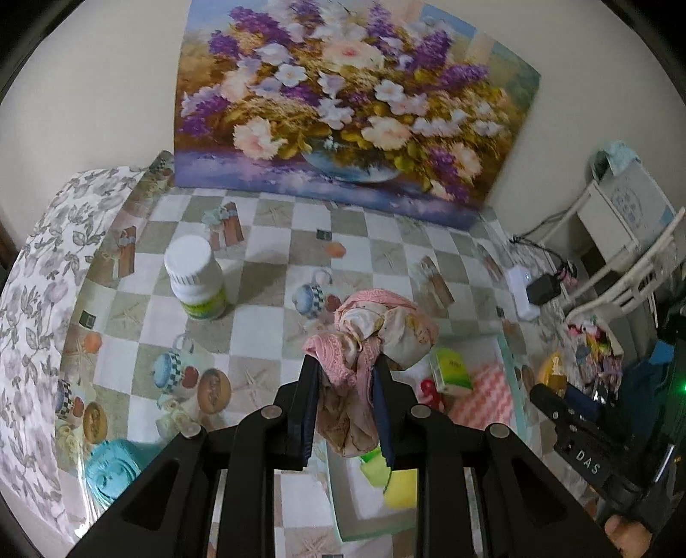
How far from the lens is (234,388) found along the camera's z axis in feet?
0.86

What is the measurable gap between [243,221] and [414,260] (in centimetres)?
28.0

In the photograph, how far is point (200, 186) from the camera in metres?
0.39

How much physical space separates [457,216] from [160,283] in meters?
0.53

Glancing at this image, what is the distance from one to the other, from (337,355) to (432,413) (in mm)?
47

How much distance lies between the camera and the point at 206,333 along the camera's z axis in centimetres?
28.3

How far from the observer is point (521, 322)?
0.43 m

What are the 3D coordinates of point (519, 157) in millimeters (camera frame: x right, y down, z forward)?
(400, -311, 434)

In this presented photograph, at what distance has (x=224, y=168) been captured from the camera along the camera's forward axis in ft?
1.22

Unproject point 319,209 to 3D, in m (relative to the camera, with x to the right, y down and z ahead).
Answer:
(-0.038, -0.144, 0.426)

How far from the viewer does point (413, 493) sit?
0.21 meters

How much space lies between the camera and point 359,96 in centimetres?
31.0

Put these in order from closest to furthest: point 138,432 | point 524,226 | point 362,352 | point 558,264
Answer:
point 362,352
point 138,432
point 524,226
point 558,264

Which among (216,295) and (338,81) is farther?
(338,81)

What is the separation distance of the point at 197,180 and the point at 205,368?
32.1 cm

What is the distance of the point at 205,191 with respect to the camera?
390 millimetres

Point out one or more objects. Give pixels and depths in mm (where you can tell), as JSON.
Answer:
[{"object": "big flower painting", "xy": [343, 107], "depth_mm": 322}, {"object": "leafy cloth", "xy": [39, 265]}, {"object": "white bottle", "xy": [196, 279], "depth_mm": 216}, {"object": "table", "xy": [273, 265], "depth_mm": 351}]

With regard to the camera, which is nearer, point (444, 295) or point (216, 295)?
point (216, 295)
